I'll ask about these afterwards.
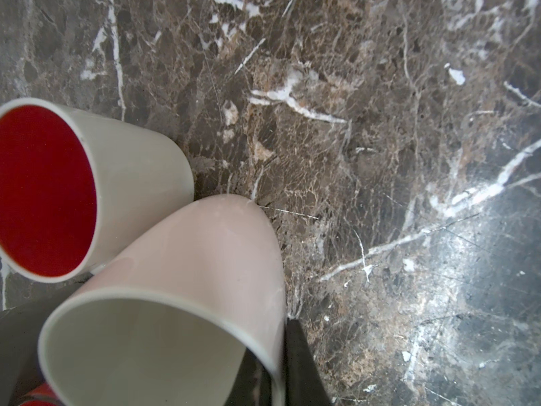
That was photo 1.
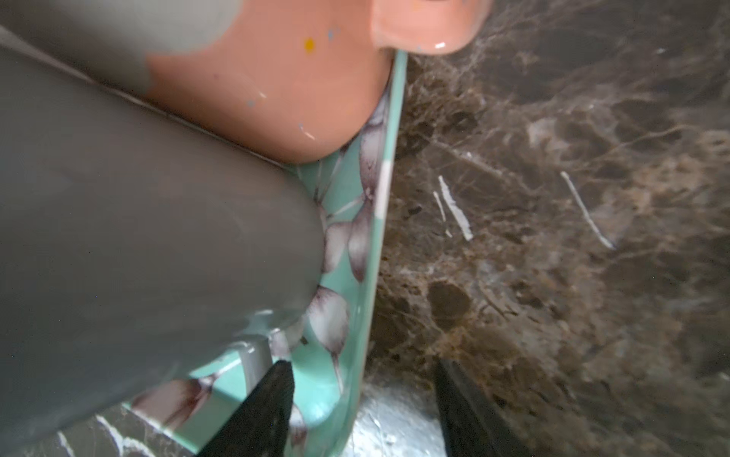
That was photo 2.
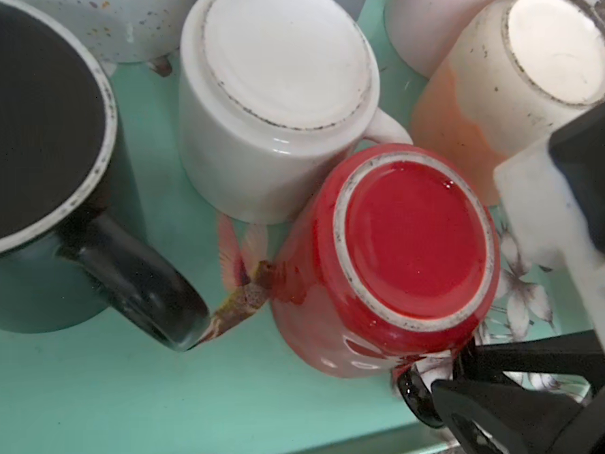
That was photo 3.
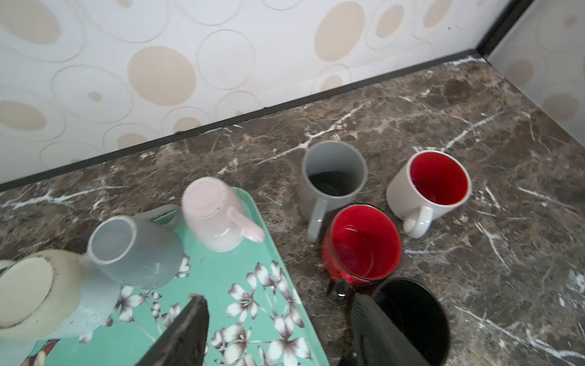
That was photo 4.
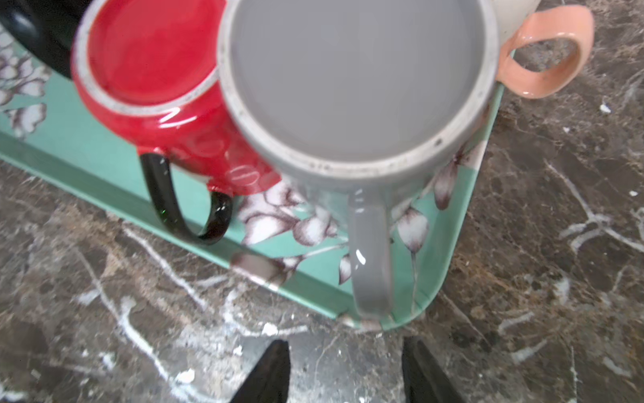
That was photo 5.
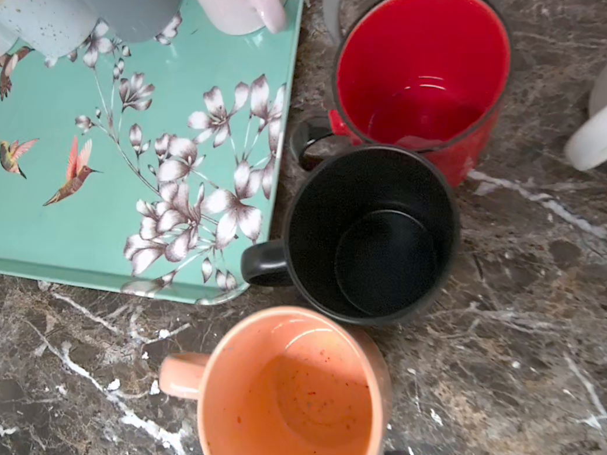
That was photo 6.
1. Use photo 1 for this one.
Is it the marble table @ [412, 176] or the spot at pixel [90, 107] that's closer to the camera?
the marble table @ [412, 176]
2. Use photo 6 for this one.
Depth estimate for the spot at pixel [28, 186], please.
0.378 m
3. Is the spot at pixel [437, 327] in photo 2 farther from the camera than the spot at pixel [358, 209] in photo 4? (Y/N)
N
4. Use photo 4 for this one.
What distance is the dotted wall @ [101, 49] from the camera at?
0.310 m
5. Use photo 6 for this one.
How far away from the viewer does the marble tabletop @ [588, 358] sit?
0.225 m
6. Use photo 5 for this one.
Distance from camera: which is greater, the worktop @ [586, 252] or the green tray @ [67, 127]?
the green tray
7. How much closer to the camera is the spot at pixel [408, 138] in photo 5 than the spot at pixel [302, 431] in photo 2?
0.050 m
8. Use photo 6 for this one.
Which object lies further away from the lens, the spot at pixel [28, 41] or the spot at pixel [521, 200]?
the spot at pixel [28, 41]
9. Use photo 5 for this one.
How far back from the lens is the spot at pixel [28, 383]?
0.193 m
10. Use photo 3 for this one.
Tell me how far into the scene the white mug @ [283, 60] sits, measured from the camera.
0.190 m
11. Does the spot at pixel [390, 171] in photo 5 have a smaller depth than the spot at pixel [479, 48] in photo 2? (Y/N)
Y
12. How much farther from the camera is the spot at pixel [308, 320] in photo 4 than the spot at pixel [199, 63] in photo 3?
0.109 m
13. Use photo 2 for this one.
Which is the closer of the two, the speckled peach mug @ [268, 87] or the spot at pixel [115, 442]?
the speckled peach mug @ [268, 87]
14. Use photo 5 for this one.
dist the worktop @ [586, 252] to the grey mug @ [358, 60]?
0.188 m
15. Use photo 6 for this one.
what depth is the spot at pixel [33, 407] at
0.328 m
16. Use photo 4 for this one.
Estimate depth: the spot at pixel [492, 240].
0.370 m
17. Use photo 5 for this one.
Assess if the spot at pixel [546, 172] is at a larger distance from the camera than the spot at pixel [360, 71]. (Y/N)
Y
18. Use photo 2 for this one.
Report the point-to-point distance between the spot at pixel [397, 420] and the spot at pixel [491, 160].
0.102 m
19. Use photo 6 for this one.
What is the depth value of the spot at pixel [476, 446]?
0.230 m
